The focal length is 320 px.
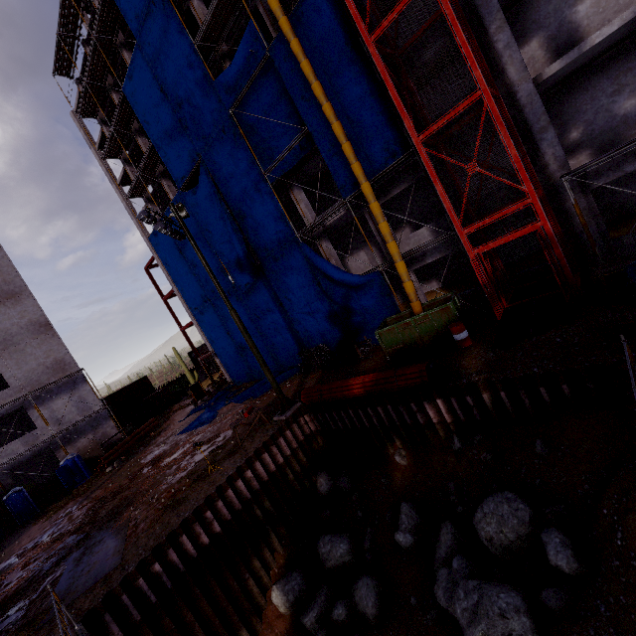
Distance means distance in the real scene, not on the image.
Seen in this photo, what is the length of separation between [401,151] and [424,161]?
1.85 metres

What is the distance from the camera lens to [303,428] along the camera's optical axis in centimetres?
1541

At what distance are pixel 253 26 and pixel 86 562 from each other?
24061mm

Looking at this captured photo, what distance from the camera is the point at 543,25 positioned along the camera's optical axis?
13969 millimetres

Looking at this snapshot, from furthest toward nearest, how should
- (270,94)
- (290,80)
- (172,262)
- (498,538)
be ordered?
1. (172,262)
2. (270,94)
3. (290,80)
4. (498,538)

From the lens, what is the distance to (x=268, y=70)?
53.5 ft

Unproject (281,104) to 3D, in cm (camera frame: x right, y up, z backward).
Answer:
(-191, 1124, -1677)

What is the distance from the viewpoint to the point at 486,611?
20.6 ft

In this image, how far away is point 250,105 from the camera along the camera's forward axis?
17859 mm

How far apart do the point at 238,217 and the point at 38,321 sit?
72.6 feet

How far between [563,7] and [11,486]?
44371mm

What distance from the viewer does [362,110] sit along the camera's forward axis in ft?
46.3

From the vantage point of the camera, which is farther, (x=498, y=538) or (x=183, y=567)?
(x=183, y=567)

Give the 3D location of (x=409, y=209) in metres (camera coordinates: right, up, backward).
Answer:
(5.90, 6.99, -20.42)

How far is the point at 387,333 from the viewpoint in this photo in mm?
14547

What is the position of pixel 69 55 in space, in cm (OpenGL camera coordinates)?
(-1981, 2092, -2531)

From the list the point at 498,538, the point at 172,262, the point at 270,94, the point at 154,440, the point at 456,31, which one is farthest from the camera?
the point at 172,262

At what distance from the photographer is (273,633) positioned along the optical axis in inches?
443

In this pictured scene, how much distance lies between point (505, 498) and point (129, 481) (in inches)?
800

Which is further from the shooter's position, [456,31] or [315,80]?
[315,80]

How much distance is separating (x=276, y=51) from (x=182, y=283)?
19798 millimetres

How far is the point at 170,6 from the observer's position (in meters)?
17.8

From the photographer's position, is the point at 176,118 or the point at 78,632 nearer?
the point at 78,632
